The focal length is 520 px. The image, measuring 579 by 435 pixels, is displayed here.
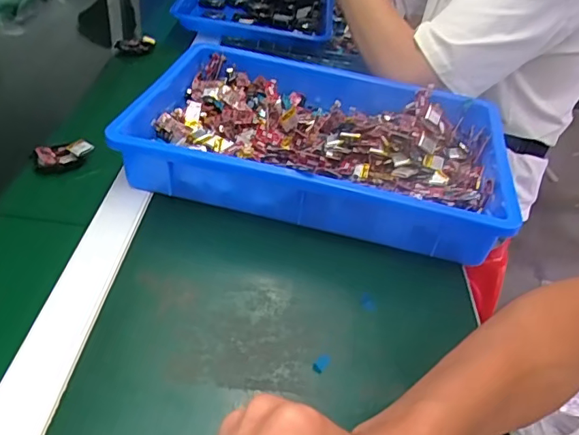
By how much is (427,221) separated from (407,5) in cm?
156.2

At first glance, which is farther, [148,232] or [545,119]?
[545,119]

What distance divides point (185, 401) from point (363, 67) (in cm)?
60.7

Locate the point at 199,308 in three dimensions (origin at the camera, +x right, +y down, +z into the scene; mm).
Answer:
(-70, 71, 406)

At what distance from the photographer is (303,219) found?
486 millimetres

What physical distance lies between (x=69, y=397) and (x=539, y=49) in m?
0.70

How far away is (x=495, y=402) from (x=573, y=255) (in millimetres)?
1488

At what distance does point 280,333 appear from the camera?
0.40 m

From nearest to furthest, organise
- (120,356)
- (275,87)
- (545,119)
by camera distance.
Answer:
(120,356) < (275,87) < (545,119)

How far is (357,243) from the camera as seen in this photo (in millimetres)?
487

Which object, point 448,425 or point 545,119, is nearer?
point 448,425

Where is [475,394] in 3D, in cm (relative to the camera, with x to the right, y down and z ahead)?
(10.9, 10.3, 30.5)

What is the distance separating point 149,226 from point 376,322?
0.21 metres

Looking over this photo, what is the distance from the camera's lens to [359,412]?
350mm

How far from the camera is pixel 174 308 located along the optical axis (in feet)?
1.32

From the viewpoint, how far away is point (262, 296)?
42.2cm

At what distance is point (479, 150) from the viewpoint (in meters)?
0.57

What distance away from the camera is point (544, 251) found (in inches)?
62.20

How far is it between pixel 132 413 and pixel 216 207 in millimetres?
216

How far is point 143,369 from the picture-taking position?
0.35 metres

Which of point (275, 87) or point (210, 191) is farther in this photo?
point (275, 87)

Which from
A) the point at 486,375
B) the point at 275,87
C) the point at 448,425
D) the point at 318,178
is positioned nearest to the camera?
the point at 448,425

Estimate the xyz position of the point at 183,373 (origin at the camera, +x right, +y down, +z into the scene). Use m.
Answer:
(-0.073, 0.107, 0.358)
